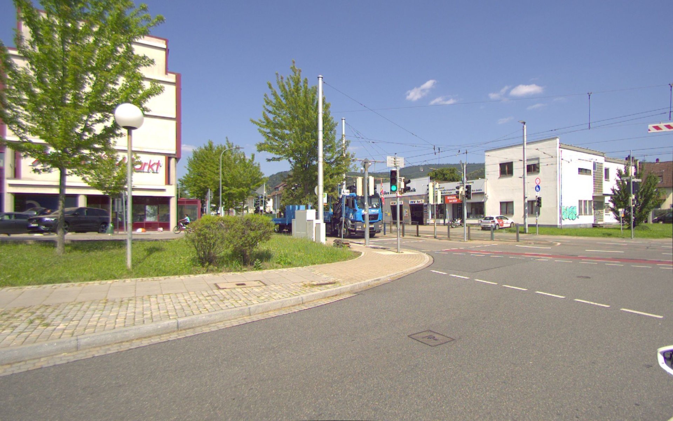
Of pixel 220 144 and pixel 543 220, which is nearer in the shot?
pixel 543 220

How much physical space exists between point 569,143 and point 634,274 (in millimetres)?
32950

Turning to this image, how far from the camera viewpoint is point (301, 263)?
29.8ft

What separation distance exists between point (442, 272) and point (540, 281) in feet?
6.99

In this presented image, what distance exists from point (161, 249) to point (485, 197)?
38829 millimetres

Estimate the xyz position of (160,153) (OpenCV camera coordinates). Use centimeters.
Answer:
(-1793, -572, 3454)

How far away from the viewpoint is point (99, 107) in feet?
30.3

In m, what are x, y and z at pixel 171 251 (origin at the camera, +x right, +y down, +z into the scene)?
(-4.63, 1.01, 9.56)

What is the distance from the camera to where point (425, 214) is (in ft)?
161

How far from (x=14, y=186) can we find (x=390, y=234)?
31463 mm

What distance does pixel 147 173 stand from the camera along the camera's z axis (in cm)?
3402

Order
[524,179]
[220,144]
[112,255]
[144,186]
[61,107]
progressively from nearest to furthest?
[61,107] < [112,255] < [144,186] < [524,179] < [220,144]

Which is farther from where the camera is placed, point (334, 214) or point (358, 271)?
point (334, 214)

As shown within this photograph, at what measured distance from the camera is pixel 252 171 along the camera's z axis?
121ft

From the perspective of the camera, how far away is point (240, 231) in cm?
874

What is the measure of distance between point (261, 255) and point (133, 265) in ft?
10.3

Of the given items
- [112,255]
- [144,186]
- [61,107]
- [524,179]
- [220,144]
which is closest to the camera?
[61,107]

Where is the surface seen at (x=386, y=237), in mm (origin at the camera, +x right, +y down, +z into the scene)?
(2910, 1434, 21237)

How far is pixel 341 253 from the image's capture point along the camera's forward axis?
1150 centimetres

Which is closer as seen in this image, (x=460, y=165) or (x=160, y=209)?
(x=460, y=165)

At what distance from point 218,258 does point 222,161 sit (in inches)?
1396

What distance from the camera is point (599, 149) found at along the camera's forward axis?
39.7m

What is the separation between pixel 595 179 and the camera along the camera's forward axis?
3958cm
